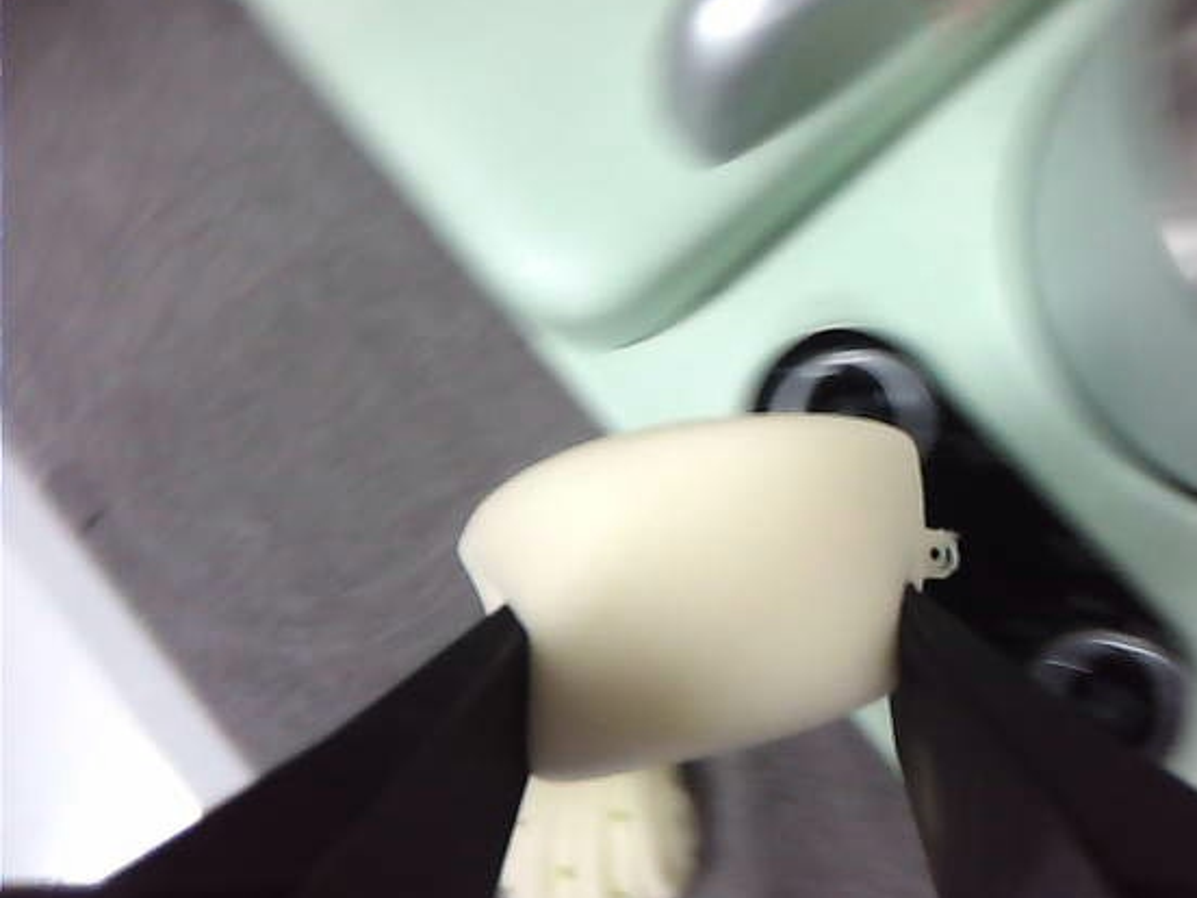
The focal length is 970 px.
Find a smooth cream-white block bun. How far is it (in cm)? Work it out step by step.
Position in the image: (701, 578)
Opposite edges: (526, 630), (925, 527)
Span in the image = √((925 − 526)² + (630 − 527)²) = 412 px
Physical span ≈ 4.9 cm
Depth = focal length × physical span ÷ span in the image = 970 × 4.9 ÷ 412 = 11.5 cm
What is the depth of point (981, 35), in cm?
23.2
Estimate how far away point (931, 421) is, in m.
0.235
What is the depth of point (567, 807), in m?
0.253
